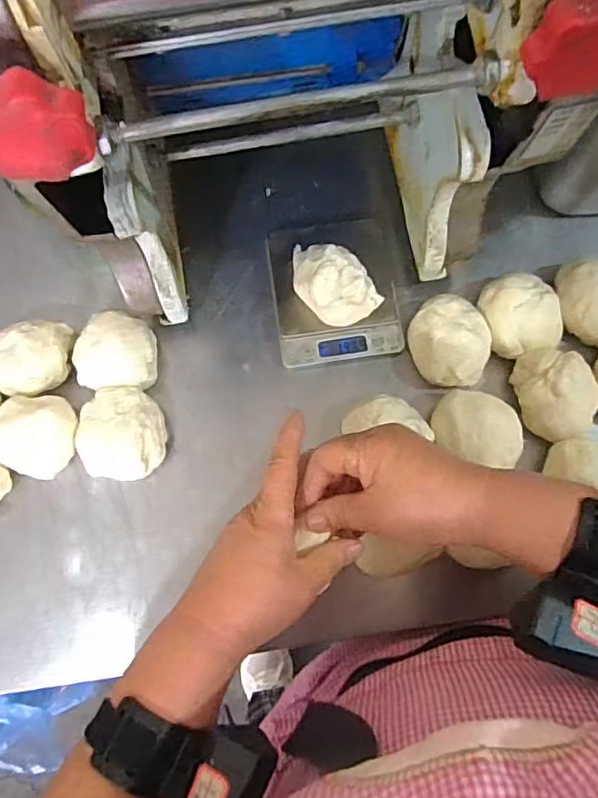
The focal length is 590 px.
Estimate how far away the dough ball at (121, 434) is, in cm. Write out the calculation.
Edges: (121, 387), (121, 481)
Physical span ~ 7.7 cm
Span in pixels = 481 - 387 = 94 px
Depth = focal length * physical span / span in pixels = 590 * 7.7 / 94 = 48.3 cm
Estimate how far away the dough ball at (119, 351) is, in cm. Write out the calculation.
Edges: (72, 351), (158, 351)
Physical span ~ 7.1 cm
Span in pixels = 158 - 72 = 86 px
Depth = focal length * physical span / span in pixels = 590 * 7.1 / 86 = 48.7 cm
